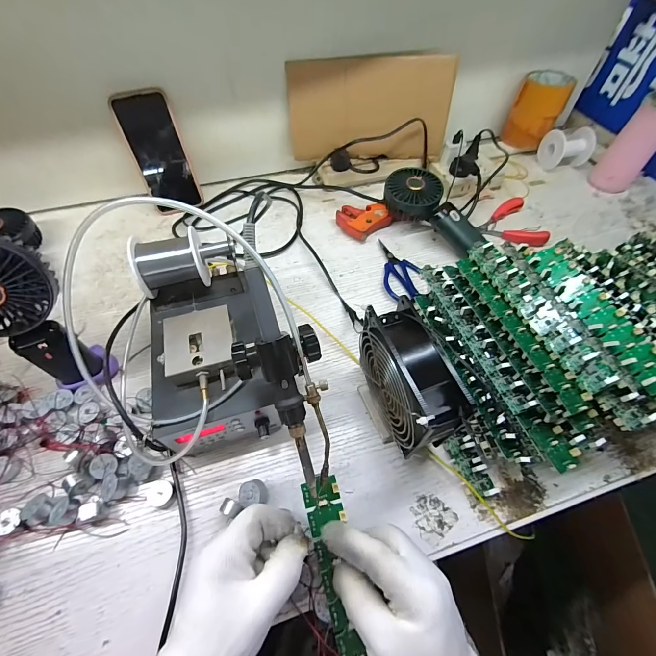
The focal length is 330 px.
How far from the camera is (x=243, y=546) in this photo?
0.775ft

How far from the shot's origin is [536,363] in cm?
32.2

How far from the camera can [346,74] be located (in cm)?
50.2

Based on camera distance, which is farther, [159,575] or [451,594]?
[159,575]

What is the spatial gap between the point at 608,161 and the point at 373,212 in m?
0.41

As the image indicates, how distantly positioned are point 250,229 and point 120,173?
498 millimetres

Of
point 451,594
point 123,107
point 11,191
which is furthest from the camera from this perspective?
point 11,191

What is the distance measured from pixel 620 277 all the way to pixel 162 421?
54.0cm

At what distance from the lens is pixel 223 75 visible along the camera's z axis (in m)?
0.56

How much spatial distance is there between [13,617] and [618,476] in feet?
1.86

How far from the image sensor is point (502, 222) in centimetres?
54.7

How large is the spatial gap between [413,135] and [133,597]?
69.9cm

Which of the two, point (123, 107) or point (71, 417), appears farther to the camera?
point (123, 107)

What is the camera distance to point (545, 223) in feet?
1.78

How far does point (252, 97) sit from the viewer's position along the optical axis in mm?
591

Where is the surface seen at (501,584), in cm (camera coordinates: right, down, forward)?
(36.8, 54.3, 69.6)

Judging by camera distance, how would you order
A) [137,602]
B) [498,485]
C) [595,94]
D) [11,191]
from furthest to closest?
[595,94] → [11,191] → [498,485] → [137,602]

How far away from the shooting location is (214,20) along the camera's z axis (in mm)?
507

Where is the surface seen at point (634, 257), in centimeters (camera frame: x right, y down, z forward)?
(39.4, -9.0, 42.3)

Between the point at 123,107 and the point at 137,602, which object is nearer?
the point at 137,602

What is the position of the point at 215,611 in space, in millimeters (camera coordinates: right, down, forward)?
(-73, 183, 213)

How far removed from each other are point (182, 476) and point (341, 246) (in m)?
0.38

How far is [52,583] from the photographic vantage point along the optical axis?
28.7 cm
